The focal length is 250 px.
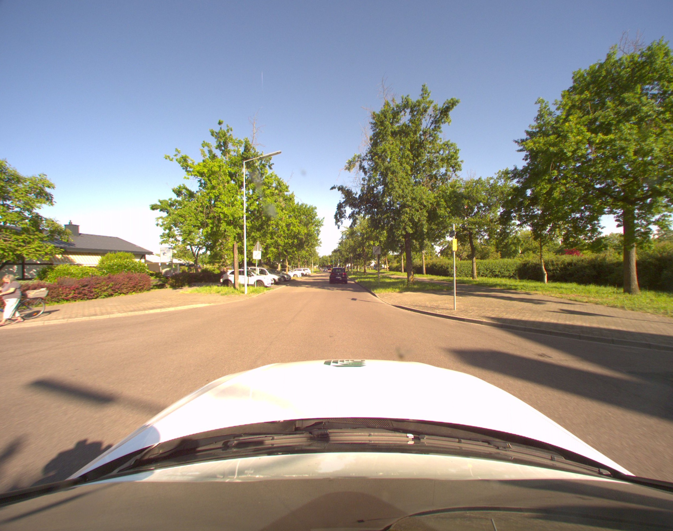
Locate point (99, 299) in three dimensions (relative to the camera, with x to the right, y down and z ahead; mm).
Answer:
(-12894, 1876, 13404)

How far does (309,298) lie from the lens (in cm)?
1295

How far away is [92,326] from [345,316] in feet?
24.7

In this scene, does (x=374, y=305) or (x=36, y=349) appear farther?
(x=374, y=305)

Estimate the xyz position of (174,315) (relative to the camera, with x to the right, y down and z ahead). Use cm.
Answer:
(-600, 184, 907)

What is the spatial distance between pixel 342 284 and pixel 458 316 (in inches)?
677

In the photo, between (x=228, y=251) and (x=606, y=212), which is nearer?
(x=606, y=212)

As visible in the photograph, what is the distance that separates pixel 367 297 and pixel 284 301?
4.57 meters

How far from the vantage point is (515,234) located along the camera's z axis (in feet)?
56.2

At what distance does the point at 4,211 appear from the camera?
1252cm

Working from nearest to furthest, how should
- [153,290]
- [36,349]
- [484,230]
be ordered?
[36,349], [153,290], [484,230]

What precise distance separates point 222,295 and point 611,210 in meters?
20.4

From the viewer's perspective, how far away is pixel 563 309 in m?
8.53

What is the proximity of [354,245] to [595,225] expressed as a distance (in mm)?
34311

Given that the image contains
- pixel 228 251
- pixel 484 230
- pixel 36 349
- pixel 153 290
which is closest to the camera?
pixel 36 349

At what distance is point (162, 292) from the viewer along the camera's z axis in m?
17.1

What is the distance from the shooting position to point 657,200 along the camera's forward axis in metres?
7.75

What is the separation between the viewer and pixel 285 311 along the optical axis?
9186 millimetres

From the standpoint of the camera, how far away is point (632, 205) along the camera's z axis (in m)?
10.4

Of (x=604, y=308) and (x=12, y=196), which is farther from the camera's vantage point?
(x=12, y=196)

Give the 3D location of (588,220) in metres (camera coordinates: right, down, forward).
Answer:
(10.80, -1.88, 10.98)

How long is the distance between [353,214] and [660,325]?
52.4ft

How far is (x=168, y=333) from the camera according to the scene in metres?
6.44
